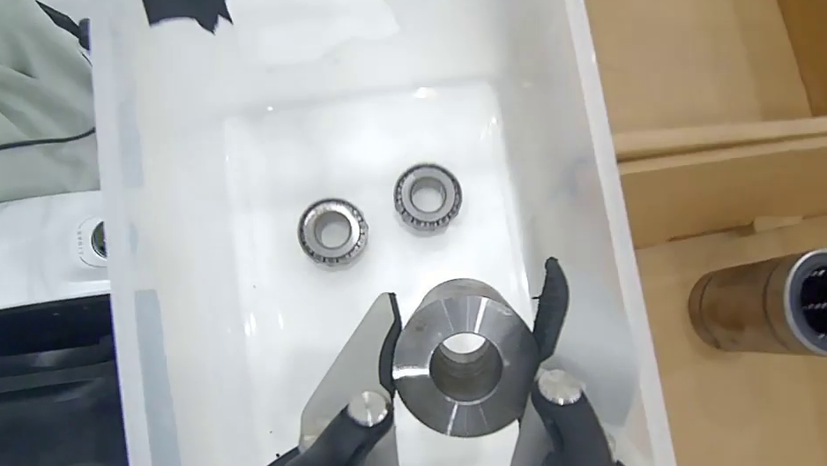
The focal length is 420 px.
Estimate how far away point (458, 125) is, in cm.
25.8
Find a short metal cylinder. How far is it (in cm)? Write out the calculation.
Location: (813, 302)
Opposite edges: (773, 259), (791, 353)
Apparent size = √((791 - 773)² + (353 - 259)²) = 96 px
Physical size ≈ 4.6 cm
Depth = focal length × physical size / apparent size = 420 × 4.6 / 96 = 20.1 cm
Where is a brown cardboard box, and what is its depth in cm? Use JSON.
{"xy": [782, 11], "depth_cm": 27.0}
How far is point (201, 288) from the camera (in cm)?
24.2
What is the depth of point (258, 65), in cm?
22.0
